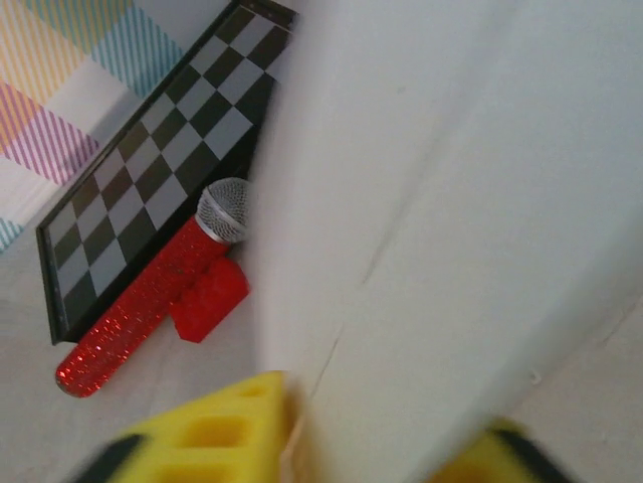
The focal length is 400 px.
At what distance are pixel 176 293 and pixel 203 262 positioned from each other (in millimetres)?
34

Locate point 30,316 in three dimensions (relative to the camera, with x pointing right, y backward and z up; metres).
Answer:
(-0.340, -0.466, -0.088)

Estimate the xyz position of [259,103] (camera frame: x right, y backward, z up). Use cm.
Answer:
(-4.6, -32.3, 11.4)

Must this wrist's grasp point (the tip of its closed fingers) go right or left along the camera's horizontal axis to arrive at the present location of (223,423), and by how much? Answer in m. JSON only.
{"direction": "left", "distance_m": 0.017}

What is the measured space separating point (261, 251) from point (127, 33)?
1.213 ft

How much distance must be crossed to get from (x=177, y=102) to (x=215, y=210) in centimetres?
17.2

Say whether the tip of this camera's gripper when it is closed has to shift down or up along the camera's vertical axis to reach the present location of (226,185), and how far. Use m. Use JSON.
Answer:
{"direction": "up", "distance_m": 0.078}

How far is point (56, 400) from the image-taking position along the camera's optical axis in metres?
0.38

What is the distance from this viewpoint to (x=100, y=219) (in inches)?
15.05

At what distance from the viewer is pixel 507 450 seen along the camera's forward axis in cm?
5.8

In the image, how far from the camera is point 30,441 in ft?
1.22

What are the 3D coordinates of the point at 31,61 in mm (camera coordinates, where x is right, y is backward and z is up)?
(-335, -461, 213)

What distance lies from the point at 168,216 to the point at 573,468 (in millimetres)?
307

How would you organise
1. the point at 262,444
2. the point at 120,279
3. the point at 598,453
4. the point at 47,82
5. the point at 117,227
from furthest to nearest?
the point at 47,82 → the point at 117,227 → the point at 120,279 → the point at 598,453 → the point at 262,444

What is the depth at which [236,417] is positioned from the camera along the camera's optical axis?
7.0cm

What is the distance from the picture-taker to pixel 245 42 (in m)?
0.37

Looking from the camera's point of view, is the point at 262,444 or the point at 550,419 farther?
the point at 550,419

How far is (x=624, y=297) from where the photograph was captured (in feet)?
0.61

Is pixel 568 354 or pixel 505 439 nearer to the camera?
pixel 505 439

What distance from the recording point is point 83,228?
0.39 m

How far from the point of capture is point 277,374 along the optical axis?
0.280ft

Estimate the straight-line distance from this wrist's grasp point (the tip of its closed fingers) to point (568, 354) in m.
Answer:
0.15

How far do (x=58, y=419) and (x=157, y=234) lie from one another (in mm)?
206

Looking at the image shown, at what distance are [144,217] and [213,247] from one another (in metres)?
0.09

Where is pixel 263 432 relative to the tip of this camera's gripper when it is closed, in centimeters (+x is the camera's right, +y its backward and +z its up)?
(-0.9, 2.9, 0.4)

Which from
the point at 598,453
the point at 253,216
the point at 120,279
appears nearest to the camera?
the point at 598,453

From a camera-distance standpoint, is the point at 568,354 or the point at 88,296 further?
the point at 88,296
